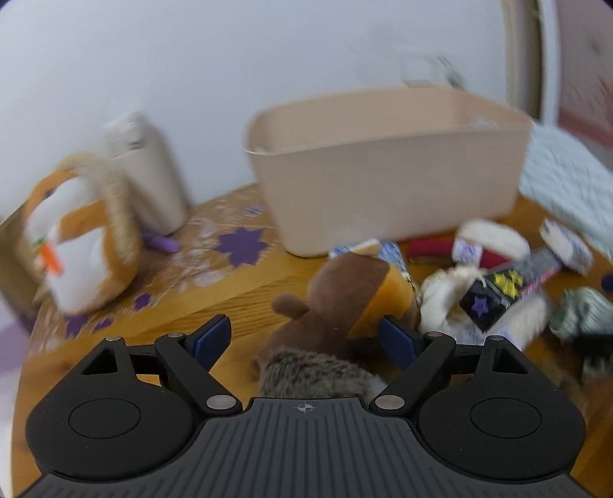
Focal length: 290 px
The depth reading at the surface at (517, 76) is 47.1 cm.
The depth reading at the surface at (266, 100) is 38.2 cm.
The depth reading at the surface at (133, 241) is 25.4 cm.
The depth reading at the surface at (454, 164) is 20.6 cm.
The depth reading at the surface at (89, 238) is 22.4 cm.
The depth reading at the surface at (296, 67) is 36.5 cm.
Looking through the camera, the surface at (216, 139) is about 38.8 cm away.
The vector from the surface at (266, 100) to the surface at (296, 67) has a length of 7.0 cm.
